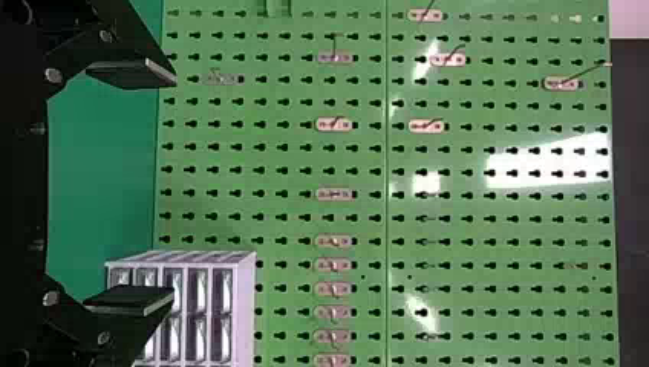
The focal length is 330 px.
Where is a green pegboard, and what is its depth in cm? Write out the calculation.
Position in the image: (476, 219)
Edges: (158, 183), (611, 183)
Apparent size = 611 - 158 = 453 px
True size ≈ 98.7 cm
Distance = focal length * true size / apparent size = 330 * 98.7 / 453 = 71.9 cm
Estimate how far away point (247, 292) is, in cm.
62.8
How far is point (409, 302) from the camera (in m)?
0.702
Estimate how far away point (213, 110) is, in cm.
71.9
